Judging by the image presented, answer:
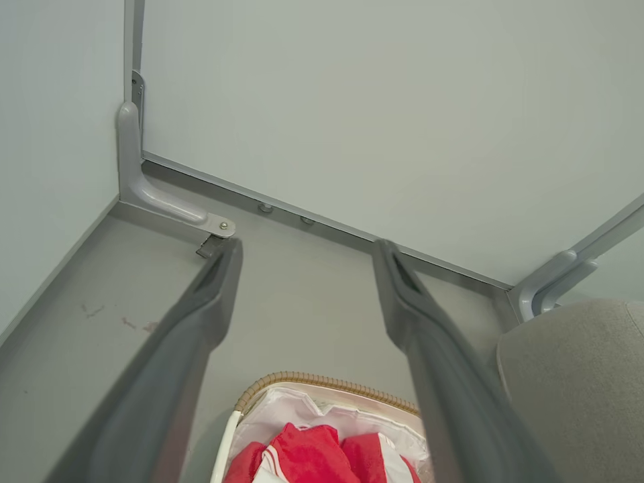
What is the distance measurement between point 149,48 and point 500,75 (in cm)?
55.1

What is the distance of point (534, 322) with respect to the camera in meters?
0.586

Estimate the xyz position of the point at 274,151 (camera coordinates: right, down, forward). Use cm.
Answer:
(-8.8, -17.2, 61.2)

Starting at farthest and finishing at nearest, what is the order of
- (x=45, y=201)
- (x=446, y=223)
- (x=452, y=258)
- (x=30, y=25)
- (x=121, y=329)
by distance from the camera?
(x=452, y=258) > (x=446, y=223) > (x=121, y=329) > (x=45, y=201) > (x=30, y=25)

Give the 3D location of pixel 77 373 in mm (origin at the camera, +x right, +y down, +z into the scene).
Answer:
(-337, 184, 424)

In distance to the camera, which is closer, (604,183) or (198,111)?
(198,111)

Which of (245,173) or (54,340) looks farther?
(245,173)

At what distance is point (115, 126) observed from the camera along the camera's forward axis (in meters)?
0.435

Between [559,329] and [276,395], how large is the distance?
451 millimetres

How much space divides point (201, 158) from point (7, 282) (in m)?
0.387

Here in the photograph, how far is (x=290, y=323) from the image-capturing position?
614mm

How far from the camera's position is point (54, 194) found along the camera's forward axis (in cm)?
35.6

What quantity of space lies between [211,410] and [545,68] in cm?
70.9

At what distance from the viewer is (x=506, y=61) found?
19.17 inches

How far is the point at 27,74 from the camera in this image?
0.828 feet

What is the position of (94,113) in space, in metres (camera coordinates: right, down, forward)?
(-0.281, -0.159, 0.375)

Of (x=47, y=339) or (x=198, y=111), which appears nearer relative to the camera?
(x=47, y=339)

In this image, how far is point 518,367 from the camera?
561mm

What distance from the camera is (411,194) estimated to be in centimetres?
66.9

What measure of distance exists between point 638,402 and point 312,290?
1.642 feet

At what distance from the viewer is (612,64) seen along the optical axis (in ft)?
1.578

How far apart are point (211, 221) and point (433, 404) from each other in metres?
0.576

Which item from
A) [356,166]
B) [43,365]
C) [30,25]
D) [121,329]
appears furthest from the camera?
[356,166]
